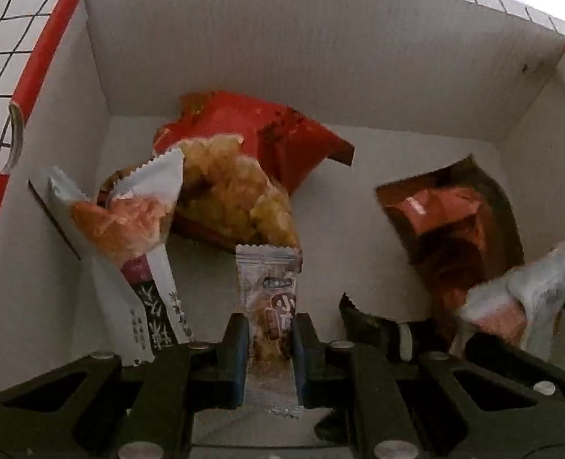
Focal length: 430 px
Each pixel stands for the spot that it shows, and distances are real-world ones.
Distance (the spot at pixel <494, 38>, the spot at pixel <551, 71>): 2 inches
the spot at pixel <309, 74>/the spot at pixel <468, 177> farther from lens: The spot at pixel <309, 74>
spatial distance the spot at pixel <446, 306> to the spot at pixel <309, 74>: 5 inches
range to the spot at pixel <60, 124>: 6 inches
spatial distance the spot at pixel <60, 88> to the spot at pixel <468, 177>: 7 inches
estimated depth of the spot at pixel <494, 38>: 8 inches
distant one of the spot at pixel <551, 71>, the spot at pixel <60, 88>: The spot at pixel <551, 71>
